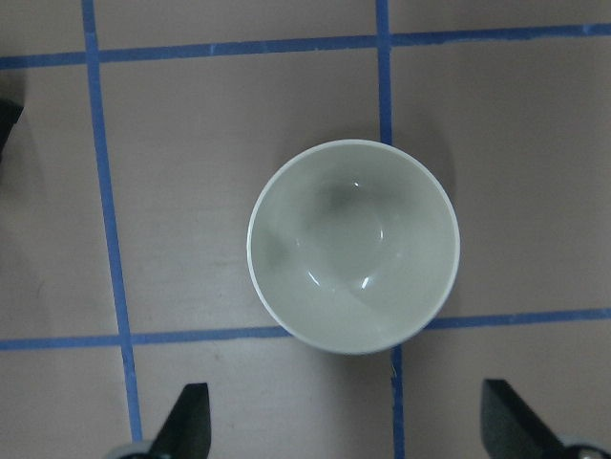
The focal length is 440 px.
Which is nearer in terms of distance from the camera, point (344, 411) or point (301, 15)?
point (301, 15)

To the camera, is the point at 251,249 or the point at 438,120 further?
the point at 438,120

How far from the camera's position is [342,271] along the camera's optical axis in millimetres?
394

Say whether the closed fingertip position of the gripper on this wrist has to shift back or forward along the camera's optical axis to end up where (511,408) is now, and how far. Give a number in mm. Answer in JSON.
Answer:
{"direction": "back", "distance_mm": 37}

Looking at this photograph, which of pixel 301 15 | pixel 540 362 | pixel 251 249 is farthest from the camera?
pixel 540 362

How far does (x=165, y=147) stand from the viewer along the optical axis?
0.38 m

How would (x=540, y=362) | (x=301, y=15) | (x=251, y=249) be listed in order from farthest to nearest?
1. (x=540, y=362)
2. (x=301, y=15)
3. (x=251, y=249)

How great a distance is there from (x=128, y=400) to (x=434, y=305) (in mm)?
290

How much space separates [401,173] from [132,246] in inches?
9.37

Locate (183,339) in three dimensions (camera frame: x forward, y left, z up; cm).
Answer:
(40.1, 11.2, -9.8)

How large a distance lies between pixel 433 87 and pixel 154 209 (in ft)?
0.85

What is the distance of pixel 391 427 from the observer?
0.41m

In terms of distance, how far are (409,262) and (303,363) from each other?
0.14m

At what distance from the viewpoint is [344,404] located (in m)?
0.41

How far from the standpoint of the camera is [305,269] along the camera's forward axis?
393 mm

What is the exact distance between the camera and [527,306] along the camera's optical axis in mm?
395

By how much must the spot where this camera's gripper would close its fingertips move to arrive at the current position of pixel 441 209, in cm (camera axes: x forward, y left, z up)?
(16.4, -8.5, 7.3)

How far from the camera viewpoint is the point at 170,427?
0.12 meters

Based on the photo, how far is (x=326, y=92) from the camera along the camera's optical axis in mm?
370

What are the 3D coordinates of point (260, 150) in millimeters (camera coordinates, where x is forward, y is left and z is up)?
(377, 41, 69)

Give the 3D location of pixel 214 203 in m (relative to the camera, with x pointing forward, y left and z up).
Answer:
(0.383, 0.081, 0.024)

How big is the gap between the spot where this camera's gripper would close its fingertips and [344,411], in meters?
0.28

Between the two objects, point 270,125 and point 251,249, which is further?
point 270,125

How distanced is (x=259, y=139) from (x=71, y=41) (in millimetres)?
172

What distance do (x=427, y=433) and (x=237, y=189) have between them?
284 millimetres

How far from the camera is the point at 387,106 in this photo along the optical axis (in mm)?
371

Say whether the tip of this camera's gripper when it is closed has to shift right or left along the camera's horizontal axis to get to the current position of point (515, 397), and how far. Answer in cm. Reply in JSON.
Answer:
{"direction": "right", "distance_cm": 4.8}
